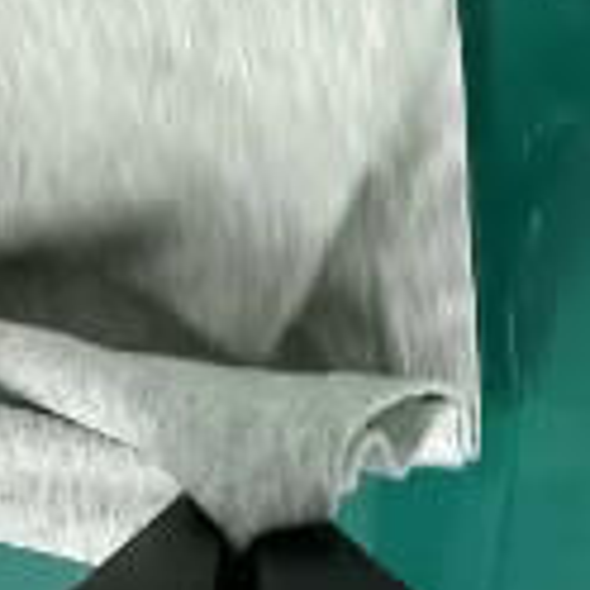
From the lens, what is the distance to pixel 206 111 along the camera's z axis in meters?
0.211

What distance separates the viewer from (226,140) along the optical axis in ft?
0.699

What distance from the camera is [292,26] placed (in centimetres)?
20.7

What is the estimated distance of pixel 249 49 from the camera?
0.208 m

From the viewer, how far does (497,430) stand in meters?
0.246

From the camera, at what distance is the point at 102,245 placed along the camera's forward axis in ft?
0.726

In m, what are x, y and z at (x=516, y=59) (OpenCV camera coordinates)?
(0.042, -0.045, 0.215)

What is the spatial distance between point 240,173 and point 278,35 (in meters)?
0.027

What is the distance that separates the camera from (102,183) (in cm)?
21.5

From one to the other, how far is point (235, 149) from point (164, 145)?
0.014 m

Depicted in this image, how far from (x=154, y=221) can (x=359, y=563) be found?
0.108m

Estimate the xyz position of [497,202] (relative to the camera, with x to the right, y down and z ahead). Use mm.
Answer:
(40, -19, 225)

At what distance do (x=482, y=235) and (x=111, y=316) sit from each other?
78 millimetres

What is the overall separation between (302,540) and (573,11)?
0.405ft

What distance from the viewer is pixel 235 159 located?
8.43 inches

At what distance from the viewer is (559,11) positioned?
211 mm

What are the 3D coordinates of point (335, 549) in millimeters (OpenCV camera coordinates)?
(5, 31, 132)
